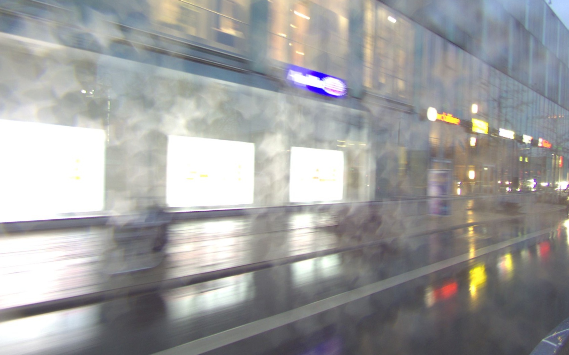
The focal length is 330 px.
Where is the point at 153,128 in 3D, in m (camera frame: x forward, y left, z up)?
(9.22, 3.62, 1.32)

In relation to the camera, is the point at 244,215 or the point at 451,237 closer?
the point at 244,215

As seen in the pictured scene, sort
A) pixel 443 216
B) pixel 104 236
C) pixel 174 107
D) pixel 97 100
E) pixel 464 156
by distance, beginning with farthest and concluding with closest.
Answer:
pixel 464 156
pixel 443 216
pixel 174 107
pixel 97 100
pixel 104 236

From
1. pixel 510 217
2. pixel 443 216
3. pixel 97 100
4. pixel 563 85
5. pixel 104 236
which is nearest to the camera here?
pixel 104 236

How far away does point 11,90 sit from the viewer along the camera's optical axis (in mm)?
8066

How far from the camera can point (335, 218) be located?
8333mm

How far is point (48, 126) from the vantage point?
8.41 meters

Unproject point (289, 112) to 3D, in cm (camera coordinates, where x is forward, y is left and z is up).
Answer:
(1203, -18, 229)

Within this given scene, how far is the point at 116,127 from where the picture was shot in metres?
8.48

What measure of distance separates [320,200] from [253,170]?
1156cm

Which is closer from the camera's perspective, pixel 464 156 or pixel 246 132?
pixel 246 132

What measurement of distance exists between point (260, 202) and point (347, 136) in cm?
501

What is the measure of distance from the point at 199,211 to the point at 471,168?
18654 mm

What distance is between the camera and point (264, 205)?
11.4 metres

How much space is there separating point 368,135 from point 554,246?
15.6 ft

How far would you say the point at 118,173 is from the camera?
8.57 m

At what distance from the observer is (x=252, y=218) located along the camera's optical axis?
9.93m

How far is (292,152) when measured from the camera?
12080 millimetres

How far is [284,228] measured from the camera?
8.77 m

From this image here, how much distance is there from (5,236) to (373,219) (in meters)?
7.92

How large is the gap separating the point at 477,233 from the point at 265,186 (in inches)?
657

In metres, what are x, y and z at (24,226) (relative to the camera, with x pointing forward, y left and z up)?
(7.36, 5.72, -1.04)

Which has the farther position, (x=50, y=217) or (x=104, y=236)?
(x=50, y=217)
